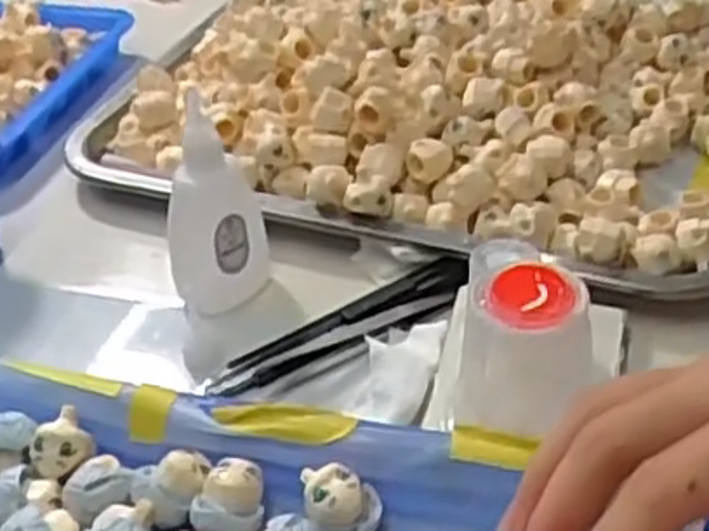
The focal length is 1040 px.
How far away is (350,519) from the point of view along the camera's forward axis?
1.131 ft

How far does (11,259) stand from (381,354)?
0.682 ft

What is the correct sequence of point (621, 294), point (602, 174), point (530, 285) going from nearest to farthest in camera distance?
1. point (530, 285)
2. point (621, 294)
3. point (602, 174)

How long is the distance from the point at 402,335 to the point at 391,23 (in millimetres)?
184

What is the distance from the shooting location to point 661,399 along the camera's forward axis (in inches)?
10.61

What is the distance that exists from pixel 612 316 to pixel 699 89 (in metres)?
0.174

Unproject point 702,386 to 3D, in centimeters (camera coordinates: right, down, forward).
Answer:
(9.0, 3.1, 26.5)

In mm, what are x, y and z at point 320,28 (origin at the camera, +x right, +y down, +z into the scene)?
(-17, -121, 531)

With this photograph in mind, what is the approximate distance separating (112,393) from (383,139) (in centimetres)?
18.2

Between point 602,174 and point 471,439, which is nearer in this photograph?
point 471,439

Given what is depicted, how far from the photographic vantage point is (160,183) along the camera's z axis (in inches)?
20.54

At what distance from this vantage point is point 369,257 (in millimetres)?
469

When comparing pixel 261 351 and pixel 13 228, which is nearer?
pixel 261 351

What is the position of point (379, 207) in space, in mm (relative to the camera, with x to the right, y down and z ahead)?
(11, -26, 472)

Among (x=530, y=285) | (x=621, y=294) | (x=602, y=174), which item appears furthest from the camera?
(x=602, y=174)

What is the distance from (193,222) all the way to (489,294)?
155 mm

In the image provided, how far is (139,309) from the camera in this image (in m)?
0.489

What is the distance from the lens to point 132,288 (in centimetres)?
49.4

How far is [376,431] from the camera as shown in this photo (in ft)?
1.165

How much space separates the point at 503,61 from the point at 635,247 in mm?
131

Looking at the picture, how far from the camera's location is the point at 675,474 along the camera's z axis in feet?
0.809

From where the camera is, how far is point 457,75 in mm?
510

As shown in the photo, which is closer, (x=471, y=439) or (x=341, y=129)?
(x=471, y=439)
